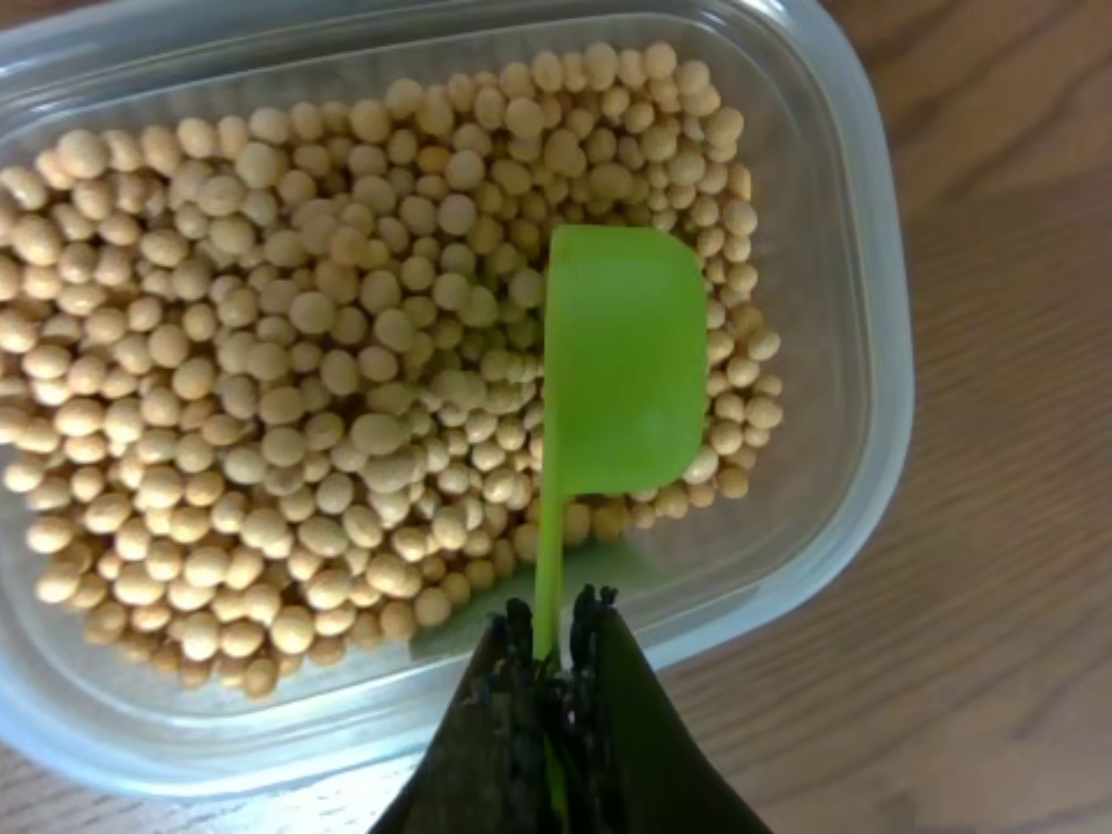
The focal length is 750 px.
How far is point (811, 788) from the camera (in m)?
0.234
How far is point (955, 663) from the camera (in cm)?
23.8
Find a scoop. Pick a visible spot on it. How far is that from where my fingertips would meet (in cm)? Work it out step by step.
Where the fingertips would meet: at (535, 689), depth ≈ 9.5 cm
Scoop: at (624, 297), depth ≈ 10.9 cm
Ahead = object depth - fingertip depth = 10.9 - 9.5 = 1.4 cm
Right of the fingertips ≈ 1.3 cm
Down from the fingertips ≈ -5.1 cm
Straight-line distance = √(ahead² + right² + down²) = √(1.4² + 1.3² + (-5.1)²) = 5.4 cm
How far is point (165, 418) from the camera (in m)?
0.121
